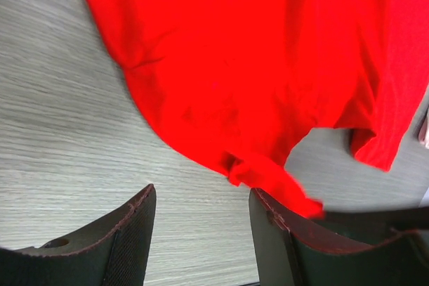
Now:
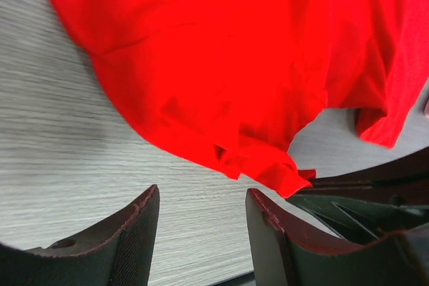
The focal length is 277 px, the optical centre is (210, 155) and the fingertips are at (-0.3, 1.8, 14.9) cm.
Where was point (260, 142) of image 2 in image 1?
[259, 151]
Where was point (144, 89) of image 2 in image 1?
[163, 99]
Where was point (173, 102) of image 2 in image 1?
[185, 111]
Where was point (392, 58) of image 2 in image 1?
[379, 85]
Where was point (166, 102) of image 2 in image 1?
[182, 112]
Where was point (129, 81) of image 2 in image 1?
[152, 92]
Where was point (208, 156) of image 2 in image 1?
[216, 161]
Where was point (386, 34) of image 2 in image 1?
[372, 64]
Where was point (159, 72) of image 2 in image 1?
[176, 86]
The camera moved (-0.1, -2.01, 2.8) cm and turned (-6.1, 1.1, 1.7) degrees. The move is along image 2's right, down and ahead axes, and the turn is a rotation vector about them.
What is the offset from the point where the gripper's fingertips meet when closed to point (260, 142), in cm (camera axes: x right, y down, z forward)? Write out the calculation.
Match in image 1: (259, 151)
Lens distortion: small
Corrected for the turn = (259, 151) rotated by (6.1, -1.1, -1.7) degrees = (253, 120)
Disparity in y = 120 - 142 = -22 px
Pixels from centre = 120 - 155 = -35 px
Depth = (focal length * move down - pixels from centre * move ahead) / disparity = (277 * (-2.01) - (-35) * 2.8) / (-22) = (-556.77 - (-98)) / (-22) = -458.77 / (-22) = 20.9 cm
Right of the camera = (x - centre x) * depth / focal length = (260 - 210) * 20.9 / 277 = 3.8 cm
Down from the camera = (y - centre y) * depth / focal length = (142 - 155) * 20.9 / 277 = -1.0 cm
Offset = (right, down, depth) - fingertips = (3.8, -1.0, 20.9) - (-0.3, 1.8, 14.9) = (4.1, -2.8, 6.0) cm
If I closed now, would that point be between the fingertips? no
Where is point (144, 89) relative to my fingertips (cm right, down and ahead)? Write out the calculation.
Match in image 1: (163, 99)
Lens distortion: small
Corrected for the turn = (163, 99) rotated by (6.1, -1.1, -1.7) degrees = (154, 69)
Disparity in y = 69 - 89 = -20 px
Pixels from centre = 69 - 155 = -86 px
Depth = (focal length * move down - pixels from centre * move ahead) / disparity = (277 * (-2.01) - (-86) * 2.8) / (-20) = (-556.77 - (-240.8)) / (-20) = -315.97 / (-20) = 15.8 cm
Right of the camera = (x - centre x) * depth / focal length = (144 - 210) * 15.8 / 277 = -3.8 cm
Down from the camera = (y - centre y) * depth / focal length = (89 - 155) * 15.8 / 277 = -3.8 cm
Offset = (right, down, depth) - fingertips = (-3.8, -3.8, 15.8) - (-0.3, 1.8, 14.9) = (-3.5, -5.6, 0.9) cm
If I closed now, would that point be between the fingertips? no
